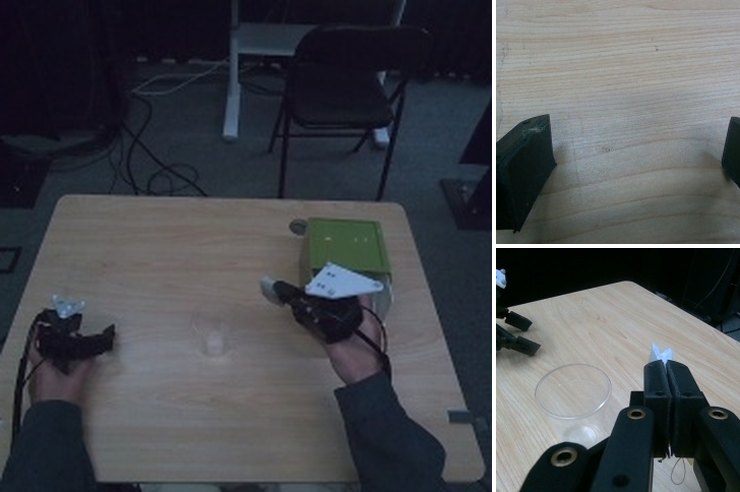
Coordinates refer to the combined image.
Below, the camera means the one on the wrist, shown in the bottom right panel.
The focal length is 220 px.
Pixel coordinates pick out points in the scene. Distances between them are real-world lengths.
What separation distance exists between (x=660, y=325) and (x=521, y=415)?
324mm

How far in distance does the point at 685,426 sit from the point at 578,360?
1.078ft

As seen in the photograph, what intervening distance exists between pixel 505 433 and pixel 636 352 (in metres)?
0.241

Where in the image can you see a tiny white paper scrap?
(660, 354)

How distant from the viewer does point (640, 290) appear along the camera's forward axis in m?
0.618

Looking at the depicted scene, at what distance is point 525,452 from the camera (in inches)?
10.49

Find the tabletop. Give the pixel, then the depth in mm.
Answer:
[595, 324], 478 mm

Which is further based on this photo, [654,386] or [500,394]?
[500,394]

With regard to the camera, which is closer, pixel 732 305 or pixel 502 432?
pixel 502 432

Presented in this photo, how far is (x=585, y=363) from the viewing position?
385 mm

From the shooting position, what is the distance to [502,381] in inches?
13.76

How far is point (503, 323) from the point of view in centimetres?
45.8

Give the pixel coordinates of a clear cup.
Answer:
(573, 390)

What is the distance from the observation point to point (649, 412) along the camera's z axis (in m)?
0.072

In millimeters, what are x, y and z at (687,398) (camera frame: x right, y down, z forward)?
(24, 10, 74)

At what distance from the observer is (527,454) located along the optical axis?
10.43 inches

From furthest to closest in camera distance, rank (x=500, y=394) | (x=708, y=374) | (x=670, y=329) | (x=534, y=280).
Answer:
(x=534, y=280), (x=670, y=329), (x=708, y=374), (x=500, y=394)

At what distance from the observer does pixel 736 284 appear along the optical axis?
1.343 metres

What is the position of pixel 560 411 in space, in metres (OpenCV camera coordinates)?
(-0.061, 0.044, 0.246)

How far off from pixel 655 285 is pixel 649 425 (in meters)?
1.566
